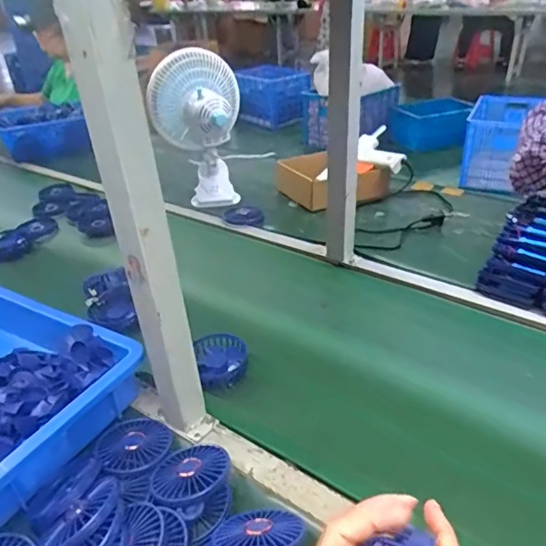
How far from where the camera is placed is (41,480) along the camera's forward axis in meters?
0.557

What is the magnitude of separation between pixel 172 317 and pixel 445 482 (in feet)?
1.377

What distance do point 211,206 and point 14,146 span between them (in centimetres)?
85.3

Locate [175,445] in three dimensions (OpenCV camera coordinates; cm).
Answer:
(-11.5, 20.5, 60.6)

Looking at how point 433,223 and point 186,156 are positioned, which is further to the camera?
point 186,156

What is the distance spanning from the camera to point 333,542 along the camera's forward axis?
0.976ft

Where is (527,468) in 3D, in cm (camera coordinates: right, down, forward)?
(32.7, 25.0, 65.7)

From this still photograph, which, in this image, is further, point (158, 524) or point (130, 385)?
point (130, 385)

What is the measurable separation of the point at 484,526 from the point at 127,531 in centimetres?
44.2

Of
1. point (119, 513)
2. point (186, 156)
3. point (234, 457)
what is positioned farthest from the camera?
point (186, 156)

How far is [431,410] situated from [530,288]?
0.254 metres

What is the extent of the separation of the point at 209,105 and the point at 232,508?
80.4cm

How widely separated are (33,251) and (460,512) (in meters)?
0.943

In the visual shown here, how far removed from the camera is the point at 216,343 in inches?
29.09

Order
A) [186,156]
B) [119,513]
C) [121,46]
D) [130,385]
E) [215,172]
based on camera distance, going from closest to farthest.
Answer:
[121,46]
[119,513]
[130,385]
[215,172]
[186,156]

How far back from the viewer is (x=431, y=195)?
3.723ft

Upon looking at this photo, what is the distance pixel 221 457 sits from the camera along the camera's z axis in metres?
0.565

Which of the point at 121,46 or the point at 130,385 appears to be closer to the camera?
the point at 121,46

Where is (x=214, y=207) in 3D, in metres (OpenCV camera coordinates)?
(-0.134, -0.150, 1.162)

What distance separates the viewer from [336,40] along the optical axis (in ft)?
2.445

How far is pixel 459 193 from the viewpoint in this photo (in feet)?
3.994

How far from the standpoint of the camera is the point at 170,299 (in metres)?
0.547

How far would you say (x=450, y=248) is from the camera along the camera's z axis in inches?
38.54
